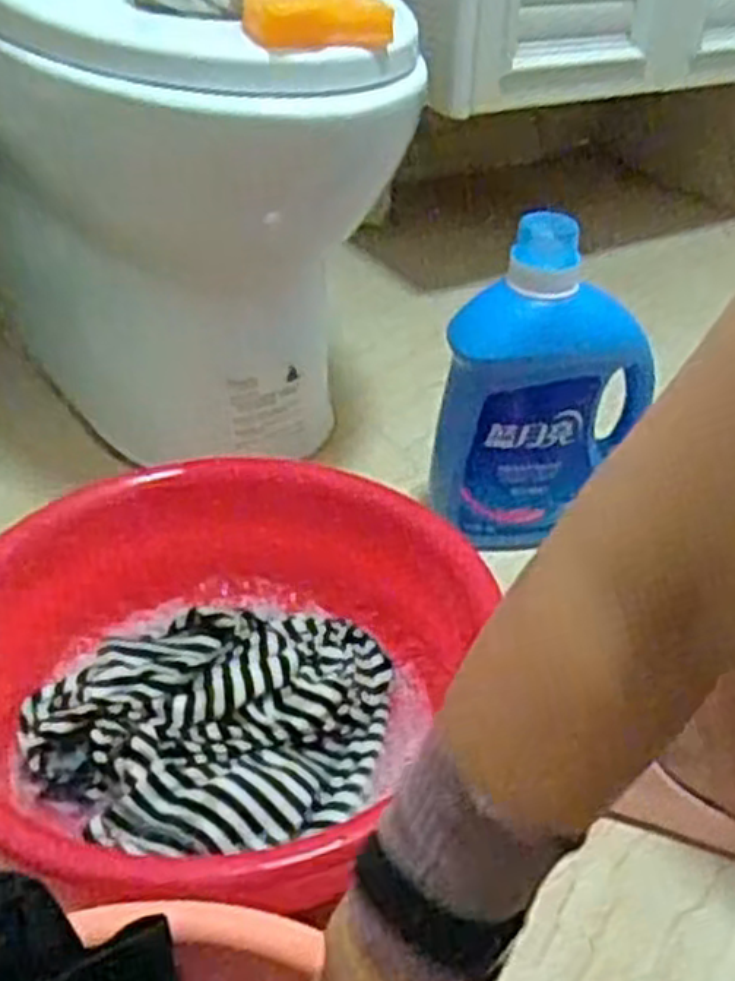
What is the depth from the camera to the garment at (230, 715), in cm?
73.5
